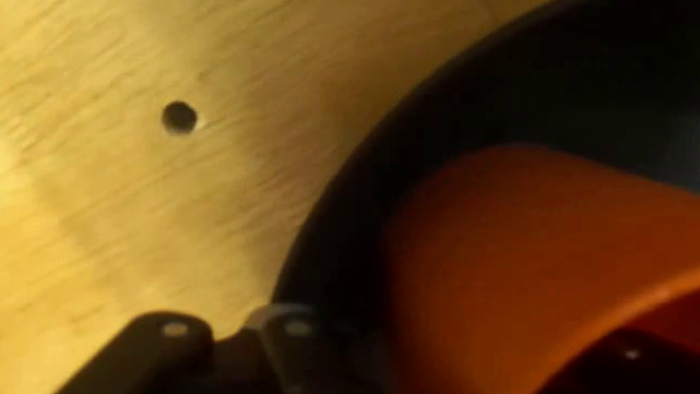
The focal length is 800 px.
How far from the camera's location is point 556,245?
13.1 cm

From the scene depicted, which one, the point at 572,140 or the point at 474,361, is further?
the point at 572,140

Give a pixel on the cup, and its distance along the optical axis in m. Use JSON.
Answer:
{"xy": [517, 262], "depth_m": 0.132}

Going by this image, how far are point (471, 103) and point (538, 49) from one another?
0.018 m

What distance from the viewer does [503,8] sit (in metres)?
0.204

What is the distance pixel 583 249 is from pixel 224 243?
0.402 feet

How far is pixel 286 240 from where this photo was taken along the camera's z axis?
8.88 inches

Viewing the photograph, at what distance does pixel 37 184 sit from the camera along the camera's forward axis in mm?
221

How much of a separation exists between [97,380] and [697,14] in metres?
0.144

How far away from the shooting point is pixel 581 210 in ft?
0.456

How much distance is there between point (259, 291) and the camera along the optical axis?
230 mm

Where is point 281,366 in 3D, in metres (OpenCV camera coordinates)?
(-0.010, 0.024, 0.115)

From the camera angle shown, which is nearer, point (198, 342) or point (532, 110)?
point (198, 342)

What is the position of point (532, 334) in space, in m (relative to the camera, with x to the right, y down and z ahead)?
(0.024, 0.019, 0.114)

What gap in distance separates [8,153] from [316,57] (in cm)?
9.2

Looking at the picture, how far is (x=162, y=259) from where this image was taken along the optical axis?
228 mm

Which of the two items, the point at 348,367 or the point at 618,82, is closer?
the point at 348,367

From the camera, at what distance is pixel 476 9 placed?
0.671ft
